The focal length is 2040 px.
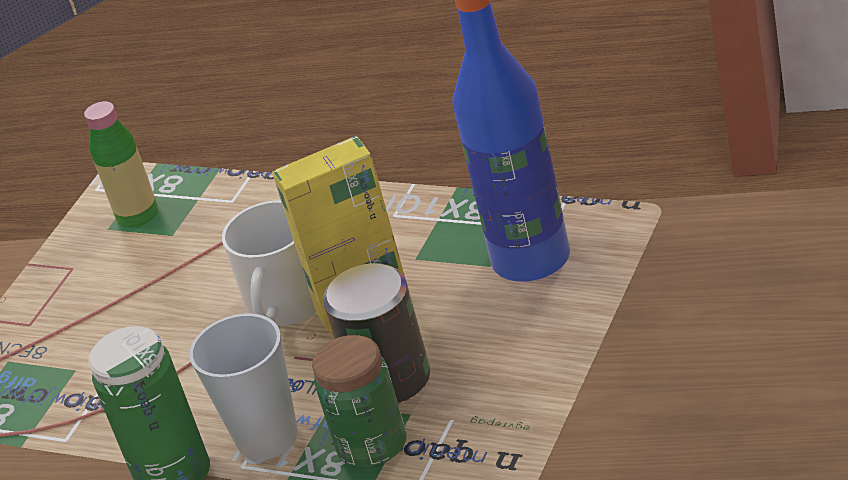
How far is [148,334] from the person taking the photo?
5.580 feet

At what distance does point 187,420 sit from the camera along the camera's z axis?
1729 millimetres

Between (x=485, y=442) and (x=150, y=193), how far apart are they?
20.87 inches

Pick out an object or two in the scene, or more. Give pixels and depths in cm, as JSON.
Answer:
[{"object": "jar", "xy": [147, 406], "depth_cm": 168.8}, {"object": "box", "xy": [336, 215], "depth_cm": 182.4}]

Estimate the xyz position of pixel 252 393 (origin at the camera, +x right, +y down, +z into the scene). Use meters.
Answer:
(-0.145, 0.129, 1.717)

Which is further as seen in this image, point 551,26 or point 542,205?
point 551,26

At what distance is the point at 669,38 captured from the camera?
12.610ft

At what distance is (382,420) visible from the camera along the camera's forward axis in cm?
170.9

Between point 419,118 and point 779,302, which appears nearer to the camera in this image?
point 779,302

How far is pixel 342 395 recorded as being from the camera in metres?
1.686

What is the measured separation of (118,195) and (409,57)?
1961mm

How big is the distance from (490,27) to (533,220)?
0.196m

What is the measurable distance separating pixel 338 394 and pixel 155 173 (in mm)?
553

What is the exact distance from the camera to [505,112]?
1.776 meters

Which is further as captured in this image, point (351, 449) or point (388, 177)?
point (388, 177)

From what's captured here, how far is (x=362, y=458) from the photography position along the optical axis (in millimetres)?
1727

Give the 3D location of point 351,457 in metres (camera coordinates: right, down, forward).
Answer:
(-0.062, 0.185, 1.730)

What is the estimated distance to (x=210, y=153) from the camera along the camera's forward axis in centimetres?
386.1
